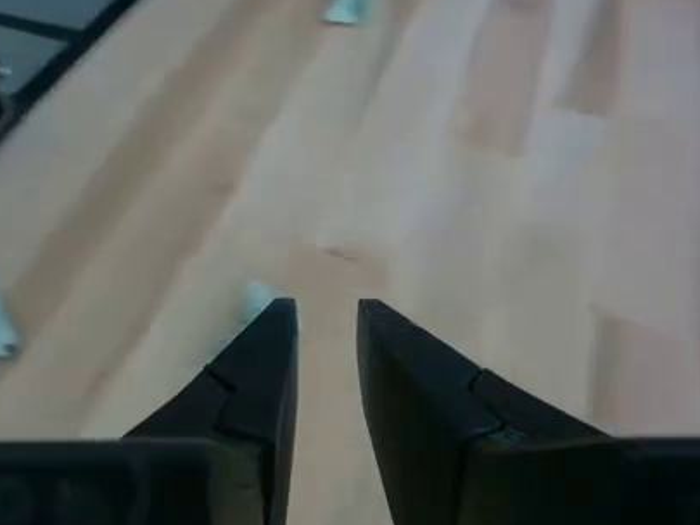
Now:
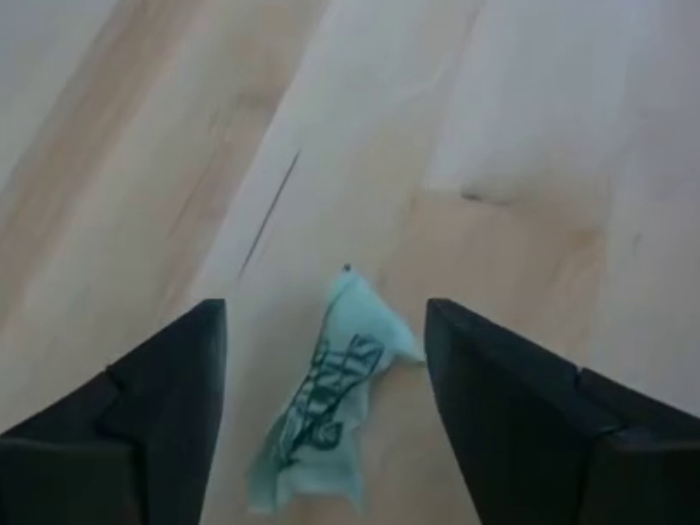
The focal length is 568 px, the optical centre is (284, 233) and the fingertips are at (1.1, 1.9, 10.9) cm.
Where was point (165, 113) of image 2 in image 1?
[164, 191]
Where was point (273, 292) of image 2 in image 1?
[219, 291]
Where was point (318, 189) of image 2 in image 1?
[249, 240]
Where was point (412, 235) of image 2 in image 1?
[295, 267]
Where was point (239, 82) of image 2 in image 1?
[210, 177]
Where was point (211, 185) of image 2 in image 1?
[191, 234]
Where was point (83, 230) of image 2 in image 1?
[110, 252]
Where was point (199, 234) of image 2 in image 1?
[181, 259]
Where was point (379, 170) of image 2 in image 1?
[283, 232]
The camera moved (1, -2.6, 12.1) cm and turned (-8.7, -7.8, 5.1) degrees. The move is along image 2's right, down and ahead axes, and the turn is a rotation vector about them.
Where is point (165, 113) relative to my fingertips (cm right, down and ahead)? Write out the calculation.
Match in image 1: (164, 191)
Lens distortion: small
With the camera's turn undone = (164, 191) rotated by (8.7, 7.8, -5.1) degrees = (234, 112)
Disparity in x = 234 − 165 = 69 px
Pixels from centre = 234 − 284 = -50 px
Depth = (focal length × move right − pixels from centre × move ahead) ÷ disparity = (568 × 1 − (-50) × 12.1) ÷ 69 = (568 − (-605)) ÷ 69 = 1173 ÷ 69 = 17.0 cm
Right of the camera = (x − centre x) × depth ÷ focal length = (165 − 284) × 17.0 ÷ 568 = -3.6 cm
Down from the camera = (y − centre y) × depth ÷ focal length = (113 − 233) × 17.0 ÷ 568 = -3.6 cm
Offset = (right, down, depth) − fingertips = (-3.6, -3.6, 17.0) − (1.1, 1.9, 10.9) = (-4.7, -5.5, 6.1) cm
If I closed now, would that point be between the fingertips? no
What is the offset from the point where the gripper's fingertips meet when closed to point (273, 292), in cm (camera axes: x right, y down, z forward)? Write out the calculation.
Match in image 1: (219, 291)
Lens distortion: small
With the camera's turn undone = (219, 291) rotated by (8.7, 7.8, -5.1) degrees = (298, 206)
Disparity in y = 206 − 292 = -86 px
Pixels from centre = 206 − 233 = -27 px
Depth = (focal length × move down − pixels from centre × move ahead) ÷ disparity = (568 × (-2.6) − (-27) × 12.1) ÷ (-86) = (-1476.8 − (-326.7)) ÷ (-86) = -1150.1 ÷ (-86) = 13.4 cm
Right of the camera = (x − centre x) × depth ÷ focal length = (273 − 284) × 13.4 ÷ 568 = -0.3 cm
Down from the camera = (y − centre y) × depth ÷ focal length = (292 − 233) × 13.4 ÷ 568 = 1.4 cm
Offset = (right, down, depth) − fingertips = (-0.3, 1.4, 13.4) − (1.1, 1.9, 10.9) = (-1.4, -0.5, 2.5) cm
If I closed now, would that point be between the fingertips? no
